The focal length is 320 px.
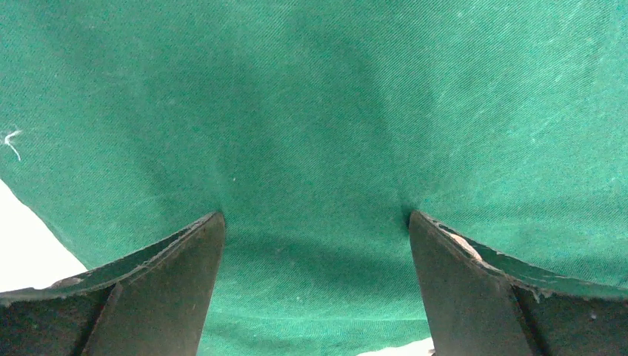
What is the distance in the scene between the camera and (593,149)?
13.2 cm

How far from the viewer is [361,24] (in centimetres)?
11.2

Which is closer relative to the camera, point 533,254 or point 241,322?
point 533,254

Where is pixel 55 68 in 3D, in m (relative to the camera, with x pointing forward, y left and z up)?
(0.121, 0.101, 0.042)

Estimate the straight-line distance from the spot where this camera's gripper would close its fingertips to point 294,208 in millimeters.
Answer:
11

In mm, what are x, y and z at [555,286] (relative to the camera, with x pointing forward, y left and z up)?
(66, -49, -22)

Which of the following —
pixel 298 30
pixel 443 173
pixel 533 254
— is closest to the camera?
pixel 298 30

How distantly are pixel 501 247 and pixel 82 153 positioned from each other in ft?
0.662

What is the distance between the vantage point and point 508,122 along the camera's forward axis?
128 millimetres

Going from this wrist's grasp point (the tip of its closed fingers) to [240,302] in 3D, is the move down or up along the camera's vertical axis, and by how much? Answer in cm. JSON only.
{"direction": "down", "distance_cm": 5.1}

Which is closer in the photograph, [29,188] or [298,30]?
[298,30]

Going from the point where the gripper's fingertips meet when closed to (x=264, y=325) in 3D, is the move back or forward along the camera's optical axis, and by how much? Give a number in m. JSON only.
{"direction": "forward", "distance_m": 0.039}

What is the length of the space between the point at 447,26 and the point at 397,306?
5.59 inches

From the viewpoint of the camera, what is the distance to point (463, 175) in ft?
0.459

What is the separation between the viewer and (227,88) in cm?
12.5

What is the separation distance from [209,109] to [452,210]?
0.383 feet

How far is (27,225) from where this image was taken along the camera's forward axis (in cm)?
16.0

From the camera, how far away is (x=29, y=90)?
0.126 m

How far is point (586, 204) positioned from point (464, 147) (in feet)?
0.223

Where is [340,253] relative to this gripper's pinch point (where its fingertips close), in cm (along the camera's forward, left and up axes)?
(1.3, -1.3, -1.9)

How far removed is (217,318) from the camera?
0.190m

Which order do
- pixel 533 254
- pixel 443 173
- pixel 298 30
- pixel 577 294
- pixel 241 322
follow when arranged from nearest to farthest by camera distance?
pixel 577 294 < pixel 298 30 < pixel 443 173 < pixel 533 254 < pixel 241 322

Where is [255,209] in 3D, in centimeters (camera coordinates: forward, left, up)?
(15.2, 3.0, -1.4)

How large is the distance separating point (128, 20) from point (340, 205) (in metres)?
0.110

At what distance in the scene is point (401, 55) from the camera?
116 mm

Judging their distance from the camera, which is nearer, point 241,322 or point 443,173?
point 443,173

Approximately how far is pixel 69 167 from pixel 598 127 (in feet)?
0.741
